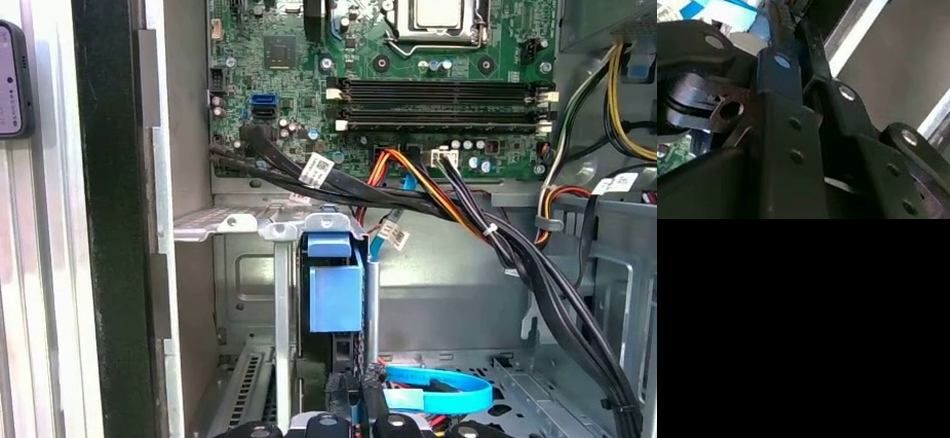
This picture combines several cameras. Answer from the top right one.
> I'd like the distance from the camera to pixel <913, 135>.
12.6 centimeters
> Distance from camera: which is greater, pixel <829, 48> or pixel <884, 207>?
Pixel <829, 48>
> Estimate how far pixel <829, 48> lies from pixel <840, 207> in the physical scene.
9.1 centimeters
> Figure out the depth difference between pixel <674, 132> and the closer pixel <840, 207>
2.1 centimeters
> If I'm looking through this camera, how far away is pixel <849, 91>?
12.9 centimeters
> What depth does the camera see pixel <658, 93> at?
10.3 centimeters
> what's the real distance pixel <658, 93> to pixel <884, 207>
5.6 centimeters
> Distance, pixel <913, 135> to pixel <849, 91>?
2.1 centimeters
